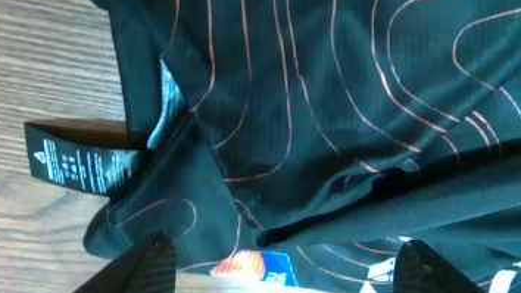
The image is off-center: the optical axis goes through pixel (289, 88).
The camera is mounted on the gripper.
<question>Along the camera's axes (x right, y down, z forward), how many cm is the black tag from the gripper's fingertips in x, in y, and in z? Make each value positive if it lies on that axis's positive side of the fingertips.</question>
<answer>-8.2, -0.1, 10.0</answer>
